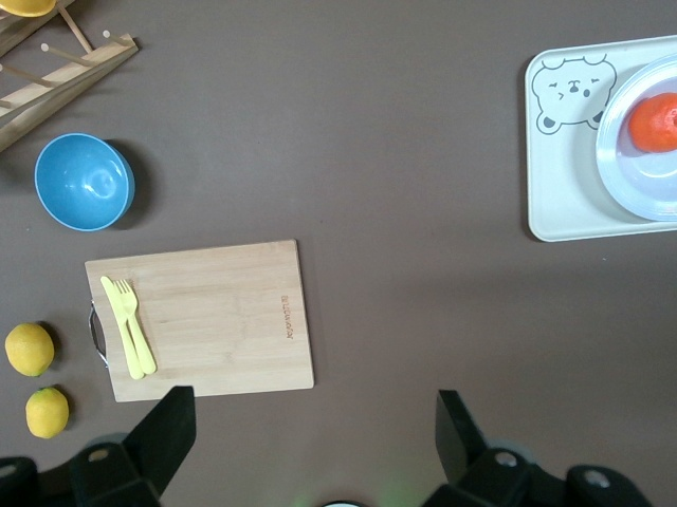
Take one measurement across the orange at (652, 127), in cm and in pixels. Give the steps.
Actual size ≈ 7.0 cm
Edges: (652, 97), (652, 151)
Size in the image = 151 − 97 = 54 px
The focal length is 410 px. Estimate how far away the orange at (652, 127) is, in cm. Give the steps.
Distance = focal length × actual size / size in the image = 410 × 7.0 / 54 = 53.1 cm
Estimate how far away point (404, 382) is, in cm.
65.8
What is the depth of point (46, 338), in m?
0.644
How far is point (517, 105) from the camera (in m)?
0.580
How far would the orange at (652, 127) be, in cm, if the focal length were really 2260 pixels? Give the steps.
Distance = focal length × actual size / size in the image = 2260 × 7.0 / 54 = 293.0 cm
